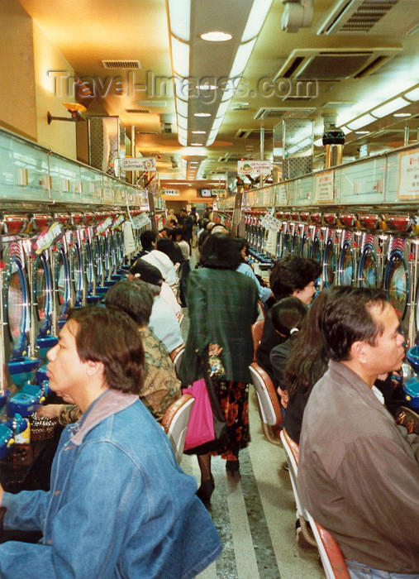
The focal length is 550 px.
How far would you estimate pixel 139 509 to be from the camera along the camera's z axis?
129 centimetres

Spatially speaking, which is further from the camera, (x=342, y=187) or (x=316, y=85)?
(x=316, y=85)

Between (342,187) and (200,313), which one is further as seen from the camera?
(342,187)

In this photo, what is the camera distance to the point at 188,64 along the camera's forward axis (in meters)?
5.12

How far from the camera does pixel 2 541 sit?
1.90m

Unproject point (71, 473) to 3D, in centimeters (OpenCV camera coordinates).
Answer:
(-34, 45, 135)

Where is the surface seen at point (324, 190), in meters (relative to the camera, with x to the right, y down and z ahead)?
(1.10, -0.94, 5.25)

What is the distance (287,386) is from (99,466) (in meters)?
1.44

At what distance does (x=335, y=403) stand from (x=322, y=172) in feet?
13.0

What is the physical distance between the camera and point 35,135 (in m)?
5.57

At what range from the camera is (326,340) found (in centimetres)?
189

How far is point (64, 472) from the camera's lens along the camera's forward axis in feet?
4.62

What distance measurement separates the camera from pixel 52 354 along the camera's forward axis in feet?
5.17

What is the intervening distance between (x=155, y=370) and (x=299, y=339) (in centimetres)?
82

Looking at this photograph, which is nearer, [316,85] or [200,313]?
[200,313]

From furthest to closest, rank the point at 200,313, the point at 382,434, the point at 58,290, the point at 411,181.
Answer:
1. the point at 58,290
2. the point at 200,313
3. the point at 411,181
4. the point at 382,434

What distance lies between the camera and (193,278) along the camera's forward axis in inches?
143

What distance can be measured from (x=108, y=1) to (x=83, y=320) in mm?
4371

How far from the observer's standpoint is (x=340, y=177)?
4.71 m

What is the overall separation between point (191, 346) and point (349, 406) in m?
1.94

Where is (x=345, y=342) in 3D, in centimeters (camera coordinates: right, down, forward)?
(45, 18, 183)

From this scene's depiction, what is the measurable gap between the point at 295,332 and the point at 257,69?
5219 mm

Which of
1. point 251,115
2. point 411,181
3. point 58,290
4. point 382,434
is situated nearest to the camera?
point 382,434
